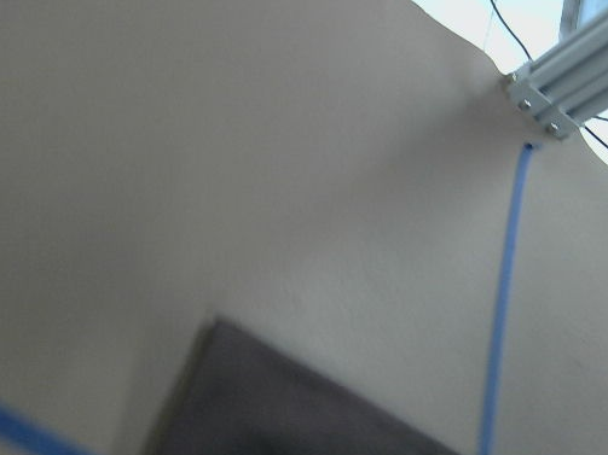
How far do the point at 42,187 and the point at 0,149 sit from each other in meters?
0.026

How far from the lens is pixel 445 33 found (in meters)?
0.473

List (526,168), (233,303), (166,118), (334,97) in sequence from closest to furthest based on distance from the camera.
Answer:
1. (233,303)
2. (166,118)
3. (334,97)
4. (526,168)

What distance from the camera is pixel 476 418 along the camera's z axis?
33.8 cm

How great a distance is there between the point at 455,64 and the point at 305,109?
0.557 ft

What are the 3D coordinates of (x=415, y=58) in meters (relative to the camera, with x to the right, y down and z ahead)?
(0.087, -0.133, 0.440)

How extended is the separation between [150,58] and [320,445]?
0.228 metres

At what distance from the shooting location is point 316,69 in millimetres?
380

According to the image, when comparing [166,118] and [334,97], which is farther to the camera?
[334,97]

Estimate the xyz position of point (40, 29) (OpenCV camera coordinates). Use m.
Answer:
(-0.138, -0.104, 0.288)

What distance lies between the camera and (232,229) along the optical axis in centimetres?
30.1

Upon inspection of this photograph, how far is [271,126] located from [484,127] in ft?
0.641

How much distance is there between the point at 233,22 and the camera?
0.358 meters

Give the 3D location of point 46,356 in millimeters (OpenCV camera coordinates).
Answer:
(-107, 54, 234)

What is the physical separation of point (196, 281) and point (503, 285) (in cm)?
22.2

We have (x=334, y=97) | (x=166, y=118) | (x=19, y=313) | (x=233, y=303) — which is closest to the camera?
(x=19, y=313)

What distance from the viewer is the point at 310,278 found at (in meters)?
0.314

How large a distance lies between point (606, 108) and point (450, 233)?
7.28 inches

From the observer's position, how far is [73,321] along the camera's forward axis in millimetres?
245

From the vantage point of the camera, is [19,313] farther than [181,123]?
No

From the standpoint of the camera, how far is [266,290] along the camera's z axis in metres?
0.298

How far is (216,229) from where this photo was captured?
296mm

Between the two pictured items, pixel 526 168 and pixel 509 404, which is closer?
pixel 509 404
